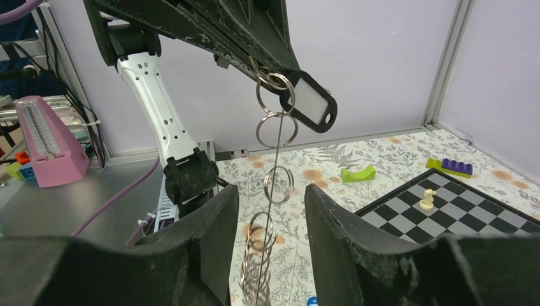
Determine the distance from the point at [349, 280] to the point at [378, 43]. Measure in inches. Leave out the unit. -> 32.6
Depth to the point at [281, 266], please. Measure in inches. Leave out the unit. -> 18.0
how far behind the point at [468, 230], depth-wise, is the point at [436, 38], in inches? Leave out the unit. -> 12.0
How far back from the lens is the point at [378, 43], in inches? Leave out the unit. -> 30.0
